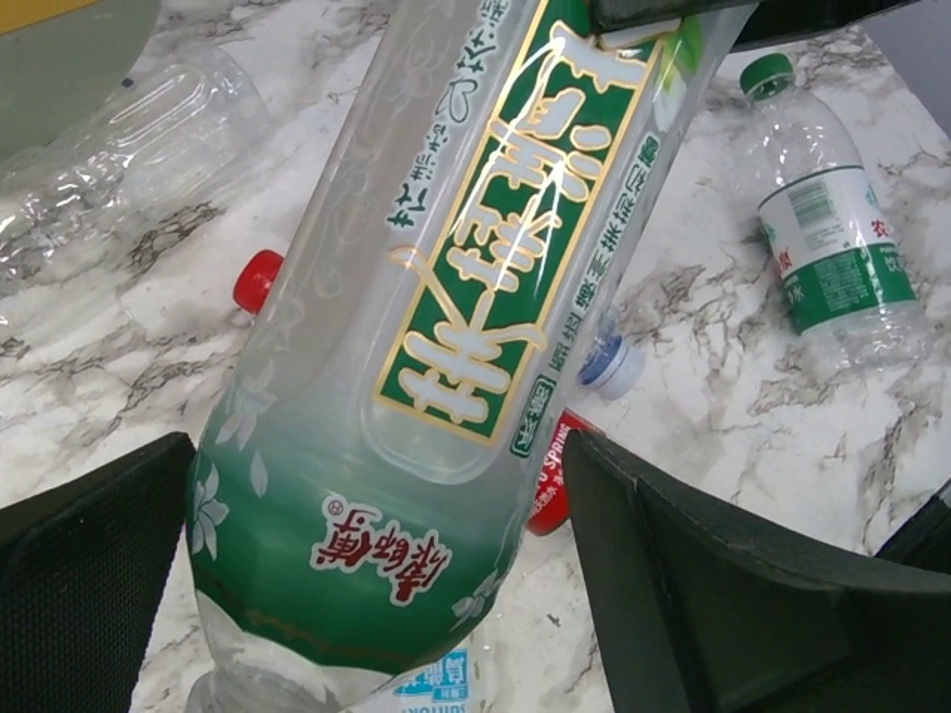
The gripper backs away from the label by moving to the left.
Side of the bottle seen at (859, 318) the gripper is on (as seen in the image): left
